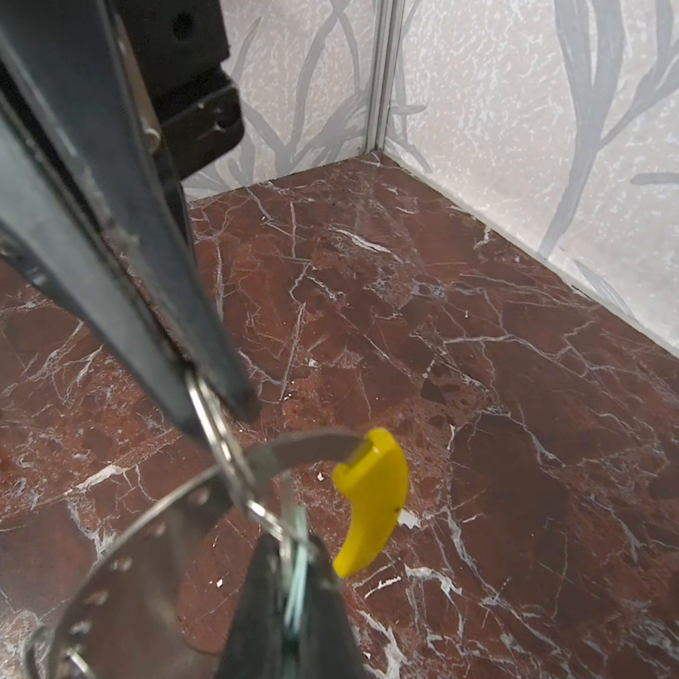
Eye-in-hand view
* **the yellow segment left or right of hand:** right
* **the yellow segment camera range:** 11 cm
